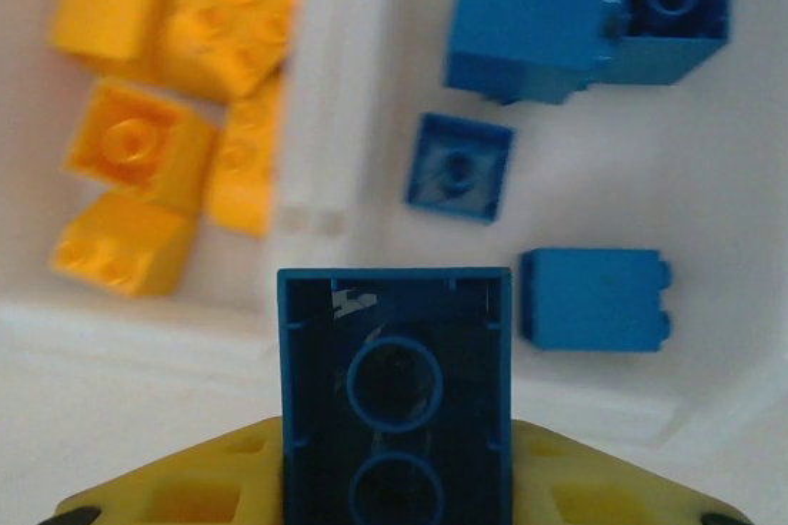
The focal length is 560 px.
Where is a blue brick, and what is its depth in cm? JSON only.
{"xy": [461, 153], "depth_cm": 19.0}
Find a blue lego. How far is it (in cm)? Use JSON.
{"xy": [396, 355], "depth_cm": 8.2}
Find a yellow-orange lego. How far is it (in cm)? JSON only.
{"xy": [126, 246], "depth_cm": 18.6}
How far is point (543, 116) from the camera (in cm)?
20.4
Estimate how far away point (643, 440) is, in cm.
16.2
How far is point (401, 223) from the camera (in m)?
0.205
